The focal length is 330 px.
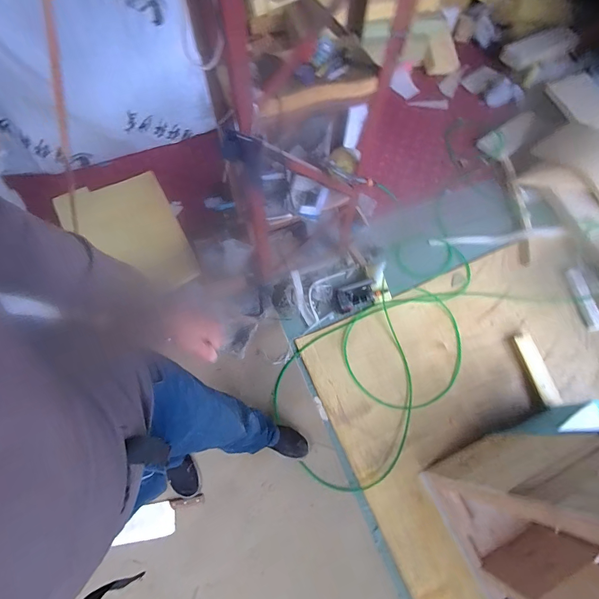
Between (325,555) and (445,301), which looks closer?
(325,555)

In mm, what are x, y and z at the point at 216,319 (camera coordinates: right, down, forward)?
(-381, 91, 1516)

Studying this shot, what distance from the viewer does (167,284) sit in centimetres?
153.9

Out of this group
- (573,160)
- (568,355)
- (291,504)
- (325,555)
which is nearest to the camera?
(325,555)

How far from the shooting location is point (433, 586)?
1152 millimetres

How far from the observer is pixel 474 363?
4.757 ft

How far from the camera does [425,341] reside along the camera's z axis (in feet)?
4.956

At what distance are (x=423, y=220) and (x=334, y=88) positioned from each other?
1079 millimetres

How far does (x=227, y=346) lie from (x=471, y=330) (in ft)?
3.601

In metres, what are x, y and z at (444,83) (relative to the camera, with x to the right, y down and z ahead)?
(0.943, -1.404, 2.163)

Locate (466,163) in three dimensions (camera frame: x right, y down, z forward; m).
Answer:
(0.953, -0.777, 1.901)

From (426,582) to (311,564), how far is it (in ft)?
1.356

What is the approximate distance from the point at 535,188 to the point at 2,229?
215.9cm

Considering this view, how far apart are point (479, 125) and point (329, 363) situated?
1.714 m

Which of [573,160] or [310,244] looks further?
[573,160]

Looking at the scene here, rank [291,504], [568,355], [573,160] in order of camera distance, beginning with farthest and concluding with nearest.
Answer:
1. [573,160]
2. [568,355]
3. [291,504]

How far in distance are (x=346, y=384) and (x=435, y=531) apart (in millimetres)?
592

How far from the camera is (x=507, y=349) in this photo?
1.467m

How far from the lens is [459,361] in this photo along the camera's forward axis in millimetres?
1452

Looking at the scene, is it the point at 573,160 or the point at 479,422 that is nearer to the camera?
the point at 479,422

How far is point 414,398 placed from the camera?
1413 millimetres

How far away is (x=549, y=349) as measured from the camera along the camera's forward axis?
4.792 feet

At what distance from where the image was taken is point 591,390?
4.601ft
